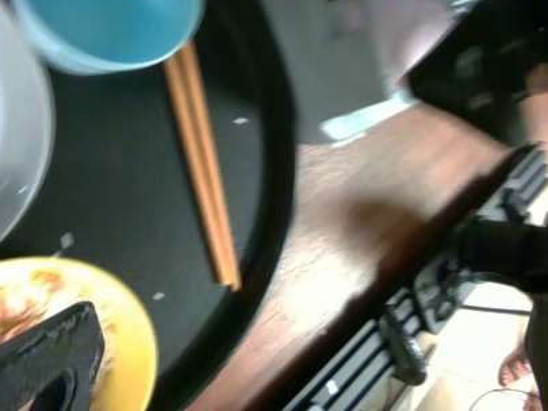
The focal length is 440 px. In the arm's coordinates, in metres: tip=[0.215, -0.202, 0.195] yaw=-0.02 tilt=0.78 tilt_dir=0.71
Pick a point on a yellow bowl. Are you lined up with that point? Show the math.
Yellow bowl: pixel (129, 385)
Going straight down, the gripper lands at: (108, 230)
Offset right in the image ~ 0.005 m
Offset up in the image ~ -0.082 m
Image right, in the arm's axes = (cos(yaw), sin(yaw)) = (cos(-0.02), sin(-0.02)) = (1.000, -0.020)
Image up, in the arm's axes = (-sin(yaw), cos(yaw)) = (0.020, 1.000)
Move = offset right * image right + offset up * image up = 0.005 * (1.000, -0.020) + (-0.082) * (0.020, 1.000) = (0.003, -0.082) m
Target = tip + move = (0.215, -0.202) + (0.003, -0.082) = (0.218, -0.284) m
Distance to move = sqrt(0.003**2 + (-0.082)**2) = 0.082 m
Lined up (within 0.02 m)? 0.082 >= 0.02, so no
